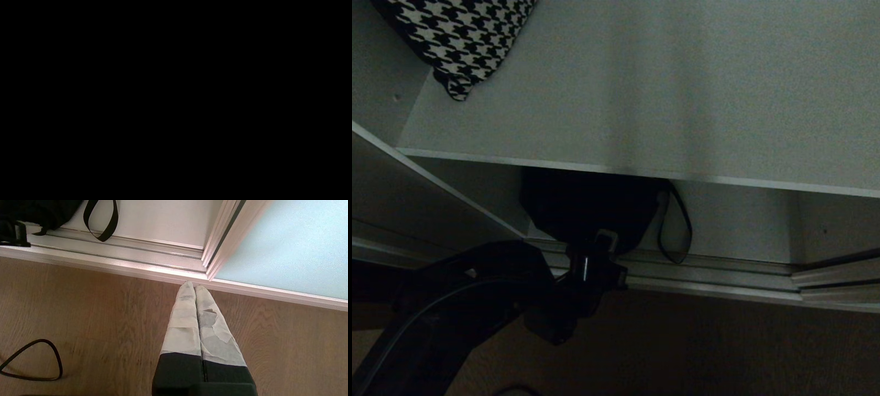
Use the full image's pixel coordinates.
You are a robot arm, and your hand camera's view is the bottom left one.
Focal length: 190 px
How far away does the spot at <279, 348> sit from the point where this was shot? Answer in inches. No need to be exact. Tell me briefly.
In this image, the depth of the spot at <279, 348> is roughly 25 in.
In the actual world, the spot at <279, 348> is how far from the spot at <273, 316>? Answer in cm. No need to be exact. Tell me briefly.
The spot at <279, 348> and the spot at <273, 316> sit about 11 cm from each other.
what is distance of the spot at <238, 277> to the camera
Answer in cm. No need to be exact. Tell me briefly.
Along the camera's viewing axis, the spot at <238, 277> is 52 cm out.
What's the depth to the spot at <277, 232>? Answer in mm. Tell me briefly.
Along the camera's viewing axis, the spot at <277, 232> is 283 mm out.
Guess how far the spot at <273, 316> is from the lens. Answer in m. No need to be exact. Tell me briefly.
In this image, the depth of the spot at <273, 316> is roughly 0.66 m.
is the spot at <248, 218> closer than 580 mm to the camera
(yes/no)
Yes
